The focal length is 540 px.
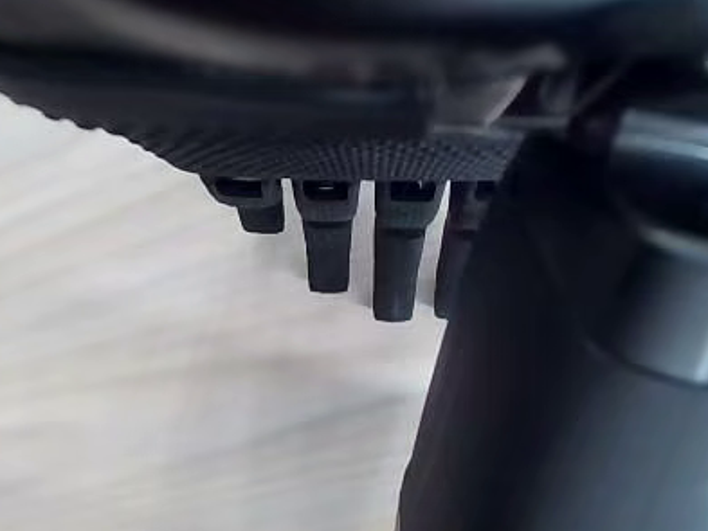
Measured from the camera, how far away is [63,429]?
22.6 cm

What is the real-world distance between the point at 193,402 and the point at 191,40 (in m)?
0.184

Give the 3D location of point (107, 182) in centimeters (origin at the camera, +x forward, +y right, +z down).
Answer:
(19.1, -8.5, -2.8)

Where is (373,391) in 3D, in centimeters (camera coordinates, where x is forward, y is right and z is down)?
(19.0, 0.7, 4.6)

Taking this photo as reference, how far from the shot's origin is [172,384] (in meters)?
0.208

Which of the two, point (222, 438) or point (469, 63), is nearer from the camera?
point (469, 63)

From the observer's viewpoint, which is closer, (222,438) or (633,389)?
(633,389)

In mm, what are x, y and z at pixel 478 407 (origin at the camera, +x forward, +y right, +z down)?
(54, 13, 15)

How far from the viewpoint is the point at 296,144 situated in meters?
0.063

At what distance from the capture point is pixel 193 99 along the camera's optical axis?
53 mm

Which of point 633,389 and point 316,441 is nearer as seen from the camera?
point 633,389

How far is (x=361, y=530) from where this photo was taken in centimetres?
20.7

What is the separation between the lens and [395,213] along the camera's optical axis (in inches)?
4.87

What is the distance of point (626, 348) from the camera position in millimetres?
42

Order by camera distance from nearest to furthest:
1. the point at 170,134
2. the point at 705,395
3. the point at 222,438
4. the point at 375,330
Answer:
the point at 705,395 → the point at 170,134 → the point at 375,330 → the point at 222,438

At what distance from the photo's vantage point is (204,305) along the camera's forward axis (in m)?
0.196

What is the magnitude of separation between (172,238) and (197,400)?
64 millimetres

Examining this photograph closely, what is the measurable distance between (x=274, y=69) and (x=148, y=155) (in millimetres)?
151

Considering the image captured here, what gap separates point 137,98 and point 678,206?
5.1 centimetres

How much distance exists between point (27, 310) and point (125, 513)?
0.097m

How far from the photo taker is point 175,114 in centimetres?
5.7

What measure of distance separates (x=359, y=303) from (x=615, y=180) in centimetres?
14.1

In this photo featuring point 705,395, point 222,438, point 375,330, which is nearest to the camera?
point 705,395
